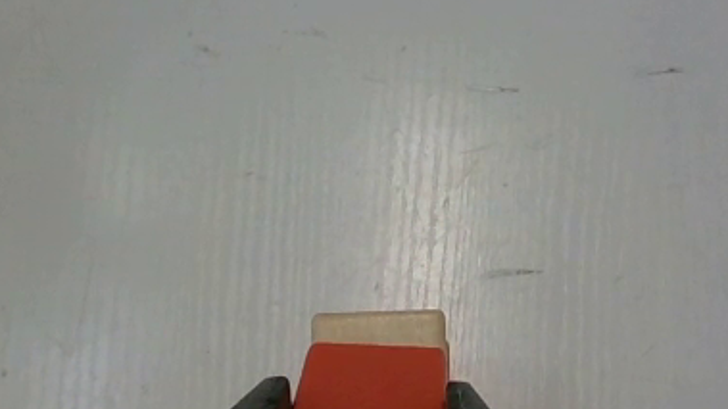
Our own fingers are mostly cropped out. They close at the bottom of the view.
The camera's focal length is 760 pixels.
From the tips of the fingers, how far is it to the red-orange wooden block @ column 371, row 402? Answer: It measures 3 mm.
